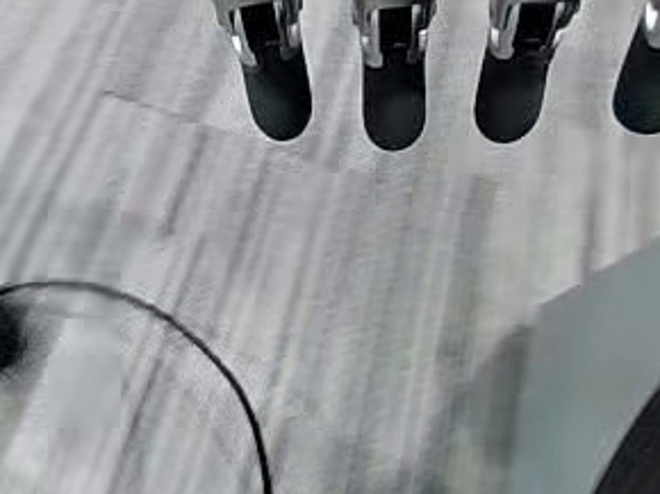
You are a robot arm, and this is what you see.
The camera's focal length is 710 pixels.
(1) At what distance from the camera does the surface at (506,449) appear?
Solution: 62 centimeters
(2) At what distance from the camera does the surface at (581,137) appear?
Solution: 80 centimeters
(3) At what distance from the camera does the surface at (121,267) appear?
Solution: 64 centimeters
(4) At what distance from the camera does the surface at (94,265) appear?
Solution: 64 centimeters
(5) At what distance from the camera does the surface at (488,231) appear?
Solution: 72 centimeters
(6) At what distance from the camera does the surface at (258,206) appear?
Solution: 69 centimeters
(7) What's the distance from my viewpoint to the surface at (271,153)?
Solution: 71 centimeters
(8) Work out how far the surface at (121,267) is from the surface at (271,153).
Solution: 19 centimeters
